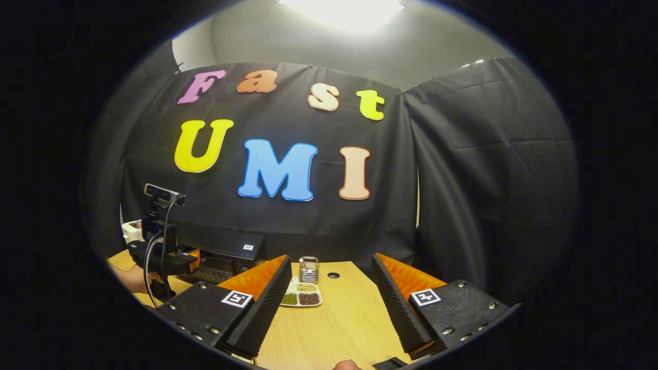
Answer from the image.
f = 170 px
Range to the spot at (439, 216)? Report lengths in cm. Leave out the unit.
71.2
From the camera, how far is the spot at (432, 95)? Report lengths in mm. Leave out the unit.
764
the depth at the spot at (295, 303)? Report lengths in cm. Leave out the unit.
37.6
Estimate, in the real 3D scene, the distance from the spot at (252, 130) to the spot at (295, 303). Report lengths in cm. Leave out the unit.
82.3
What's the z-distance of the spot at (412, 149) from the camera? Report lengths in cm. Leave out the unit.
89.5
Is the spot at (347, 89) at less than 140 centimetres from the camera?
yes
